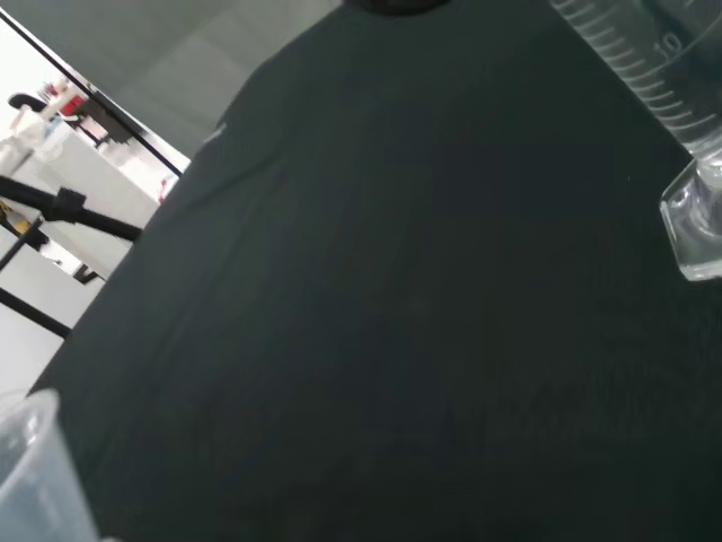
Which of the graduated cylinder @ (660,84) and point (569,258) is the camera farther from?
point (569,258)
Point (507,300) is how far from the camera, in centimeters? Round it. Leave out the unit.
28
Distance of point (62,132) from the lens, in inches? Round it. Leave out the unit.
108
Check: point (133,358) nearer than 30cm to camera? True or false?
false
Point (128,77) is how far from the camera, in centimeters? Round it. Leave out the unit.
213
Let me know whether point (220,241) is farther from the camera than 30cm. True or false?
true
